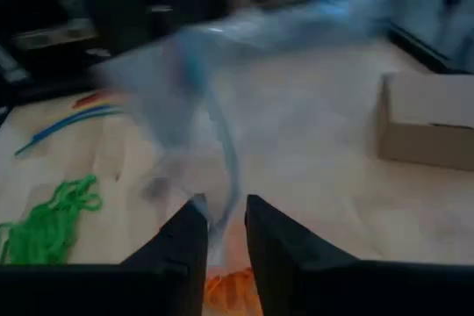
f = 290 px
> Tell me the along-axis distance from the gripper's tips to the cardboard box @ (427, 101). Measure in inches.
around 8.3 in
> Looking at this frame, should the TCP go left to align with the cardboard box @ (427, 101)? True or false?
false
